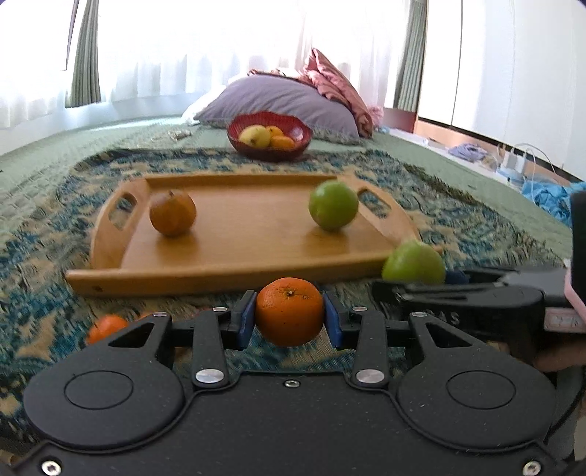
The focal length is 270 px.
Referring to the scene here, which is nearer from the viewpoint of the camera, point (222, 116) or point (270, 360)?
point (270, 360)

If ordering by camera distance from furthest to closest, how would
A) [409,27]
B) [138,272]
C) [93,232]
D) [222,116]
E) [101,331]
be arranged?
[409,27] > [222,116] > [93,232] > [138,272] > [101,331]

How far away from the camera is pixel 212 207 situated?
0.349m

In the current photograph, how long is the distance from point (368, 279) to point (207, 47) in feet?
5.627

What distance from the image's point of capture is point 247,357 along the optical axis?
0.166 m

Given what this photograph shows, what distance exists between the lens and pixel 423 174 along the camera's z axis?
2.158ft

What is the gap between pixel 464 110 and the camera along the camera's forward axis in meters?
1.180

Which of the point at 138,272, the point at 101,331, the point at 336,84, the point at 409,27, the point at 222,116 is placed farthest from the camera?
the point at 409,27

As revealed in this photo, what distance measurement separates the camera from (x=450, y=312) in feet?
0.436

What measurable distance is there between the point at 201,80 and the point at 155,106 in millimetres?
344

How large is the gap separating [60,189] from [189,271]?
0.396 meters

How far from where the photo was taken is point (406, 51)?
59.31 inches

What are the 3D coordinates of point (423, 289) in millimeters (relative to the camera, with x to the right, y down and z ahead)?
(88, 40, 165)

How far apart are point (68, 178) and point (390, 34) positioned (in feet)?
6.612

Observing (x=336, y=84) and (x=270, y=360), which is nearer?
(x=270, y=360)

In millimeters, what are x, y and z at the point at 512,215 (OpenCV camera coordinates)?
(508, -34, 475)

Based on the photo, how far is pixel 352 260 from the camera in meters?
0.240

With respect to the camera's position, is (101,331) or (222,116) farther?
(222,116)

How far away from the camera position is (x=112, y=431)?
0.113 ft

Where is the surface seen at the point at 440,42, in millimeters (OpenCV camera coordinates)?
(944, -1187, 1227)

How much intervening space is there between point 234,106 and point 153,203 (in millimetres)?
882

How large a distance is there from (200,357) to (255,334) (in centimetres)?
12.3

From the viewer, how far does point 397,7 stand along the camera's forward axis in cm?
135.6
